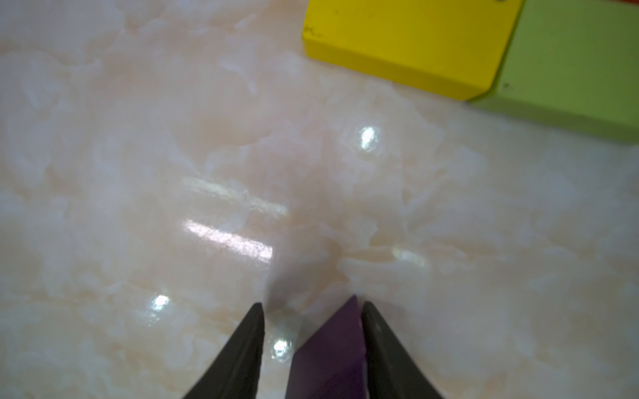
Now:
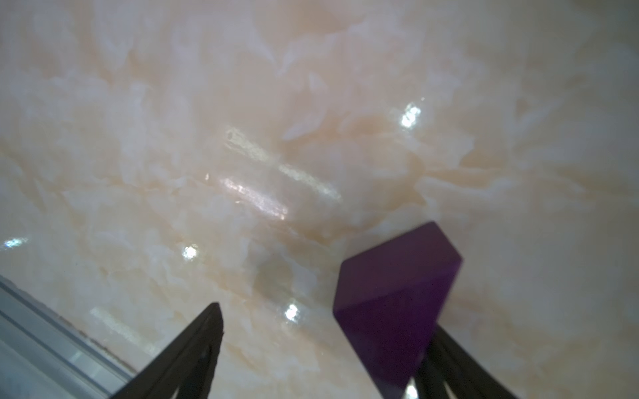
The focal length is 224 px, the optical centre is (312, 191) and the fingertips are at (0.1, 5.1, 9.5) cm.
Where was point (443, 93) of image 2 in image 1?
[345, 188]
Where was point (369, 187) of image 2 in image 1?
[299, 272]
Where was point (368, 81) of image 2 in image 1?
[283, 183]
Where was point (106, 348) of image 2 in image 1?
out of view
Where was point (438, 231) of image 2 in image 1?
[357, 308]
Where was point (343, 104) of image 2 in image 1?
[264, 203]
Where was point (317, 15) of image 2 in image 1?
[229, 131]
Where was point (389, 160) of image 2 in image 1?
[312, 246]
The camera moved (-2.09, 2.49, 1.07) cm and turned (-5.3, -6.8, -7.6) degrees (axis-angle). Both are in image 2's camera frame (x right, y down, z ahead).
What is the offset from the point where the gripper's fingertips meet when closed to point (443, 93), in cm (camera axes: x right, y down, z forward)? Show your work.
Same point in image 1: (345, 188)
Lens distortion: small
Without the rotation = (345, 188) rotated by (5.3, 6.8, 7.6) degrees = (374, 173)
Parallax in y = 173 - 93 = 80 px
Pixels from centre = 173 - 191 = -18 px
Depth = (focal length * move down - pixels from centre * move ahead) / parallax = (224 * 2.49 - (-18) * 1.07) / 80 = (557.76 - (-19.26)) / 80 = 577.02 / 80 = 7.2 cm
Right of the camera ≈ 4.2 cm
Down from the camera ≈ -3.0 cm
From the fingertips = (right, down, depth) - fingertips = (4.2, -3.0, 7.2) - (0.1, 5.1, 9.5) = (4.1, -8.1, -2.3) cm
Between the fingers? no
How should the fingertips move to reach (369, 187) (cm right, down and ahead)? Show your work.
Same point in image 1: (299, 272)
Lens distortion: small, but non-square pixels can throw off triangulation
Depth ≈ 9.0 cm
Right of the camera = (x - centre x) * depth / focal length = (369 - 312) * 9.0 / 224 = 2.3 cm
Down from the camera = (y - centre y) * depth / focal length = (187 - 191) * 9.0 / 224 = -0.2 cm
From the fingertips = (right, down, depth) - fingertips = (2.3, -0.2, 9.0) - (0.1, 5.1, 9.5) = (2.2, -5.3, -0.5) cm
Between the fingers? no
